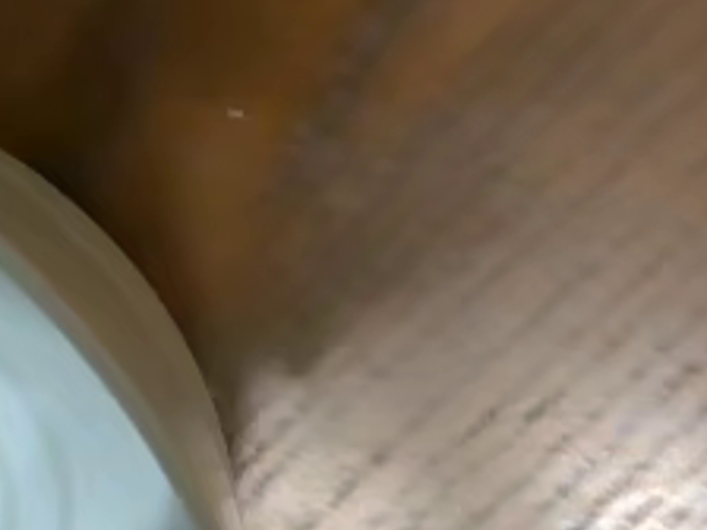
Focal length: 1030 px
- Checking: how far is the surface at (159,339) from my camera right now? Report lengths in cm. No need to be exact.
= 11
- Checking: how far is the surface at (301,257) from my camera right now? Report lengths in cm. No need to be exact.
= 11
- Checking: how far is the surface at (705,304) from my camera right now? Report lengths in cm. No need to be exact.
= 12
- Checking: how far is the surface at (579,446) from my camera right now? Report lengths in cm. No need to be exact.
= 12
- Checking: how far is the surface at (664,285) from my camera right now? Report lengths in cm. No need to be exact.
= 11
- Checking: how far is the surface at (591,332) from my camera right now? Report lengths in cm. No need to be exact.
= 12
